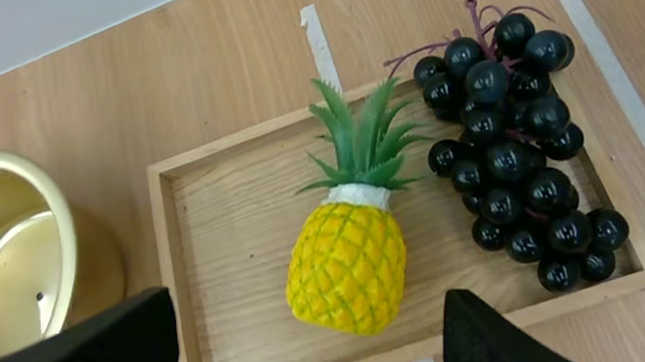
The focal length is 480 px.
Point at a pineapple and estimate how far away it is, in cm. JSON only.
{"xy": [347, 267], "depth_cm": 22.3}
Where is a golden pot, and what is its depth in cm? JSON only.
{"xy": [41, 262], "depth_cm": 33.3}
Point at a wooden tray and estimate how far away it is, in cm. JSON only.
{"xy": [228, 215], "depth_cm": 30.8}
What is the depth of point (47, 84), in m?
0.39
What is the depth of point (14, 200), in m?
0.32
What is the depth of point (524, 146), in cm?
23.1
